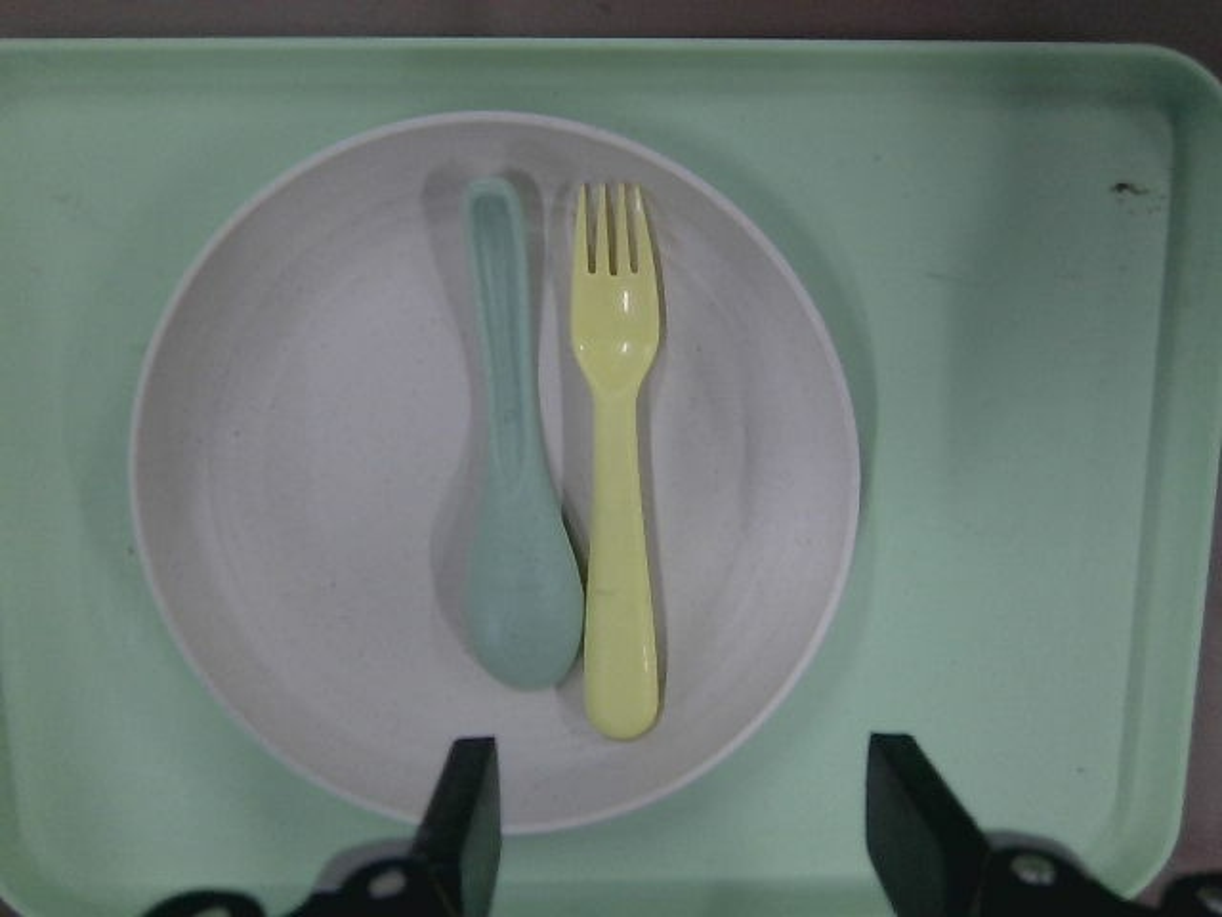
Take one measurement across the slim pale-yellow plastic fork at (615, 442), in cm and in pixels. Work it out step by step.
True span ≈ 16.1 cm
Edge pixels: (615, 193), (615, 738)
Span in the image = 738 - 193 = 545 px
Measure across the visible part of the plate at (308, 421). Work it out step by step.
True span ≈ 19.9 cm
Edge pixels: (134, 422), (855, 517)
Span in the image = sqrt((855 - 134)^2 + (517 - 422)^2) = 727 px
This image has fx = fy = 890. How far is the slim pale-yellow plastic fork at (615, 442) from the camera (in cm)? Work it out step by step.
Depth = focal length * true span / span in the image = 890 * 16.1 / 545 = 26.3 cm
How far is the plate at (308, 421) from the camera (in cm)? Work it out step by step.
Depth = focal length * true span / span in the image = 890 * 19.9 / 727 = 24.4 cm
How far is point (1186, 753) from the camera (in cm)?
28.1
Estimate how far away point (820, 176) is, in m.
0.26
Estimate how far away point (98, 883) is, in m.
0.28
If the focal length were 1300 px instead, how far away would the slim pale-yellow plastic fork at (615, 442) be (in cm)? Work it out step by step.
Depth = focal length * true span / span in the image = 1300 * 16.1 / 545 = 38.4 cm
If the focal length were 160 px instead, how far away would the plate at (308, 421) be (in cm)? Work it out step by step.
Depth = focal length * true span / span in the image = 160 * 19.9 / 727 = 4.4 cm
